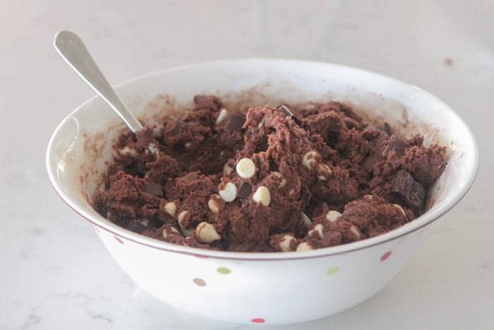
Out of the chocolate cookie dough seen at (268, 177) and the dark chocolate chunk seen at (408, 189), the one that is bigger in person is the chocolate cookie dough.
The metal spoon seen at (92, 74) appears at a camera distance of 0.517 meters.
